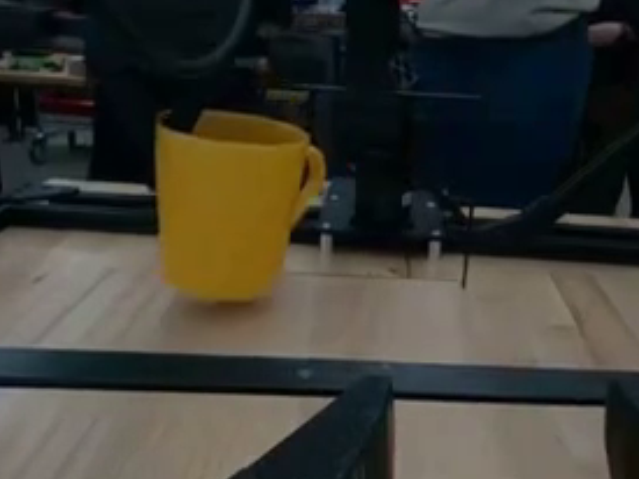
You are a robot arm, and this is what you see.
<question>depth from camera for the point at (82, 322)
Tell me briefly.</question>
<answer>Around 57.3cm.</answer>
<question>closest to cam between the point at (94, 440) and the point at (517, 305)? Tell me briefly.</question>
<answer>The point at (94, 440).</answer>
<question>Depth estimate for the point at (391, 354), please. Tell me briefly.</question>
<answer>It's roughly 53.7cm from the lens.</answer>
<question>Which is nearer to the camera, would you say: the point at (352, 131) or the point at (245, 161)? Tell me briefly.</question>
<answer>Looks like the point at (245, 161).</answer>
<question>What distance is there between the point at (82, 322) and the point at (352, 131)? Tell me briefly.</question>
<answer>It comes to 28.3cm.</answer>
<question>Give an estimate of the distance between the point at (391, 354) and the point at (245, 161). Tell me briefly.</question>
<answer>Roughly 18.8cm in a straight line.</answer>
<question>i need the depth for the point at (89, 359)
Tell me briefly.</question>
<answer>Estimated at 13.5cm.</answer>
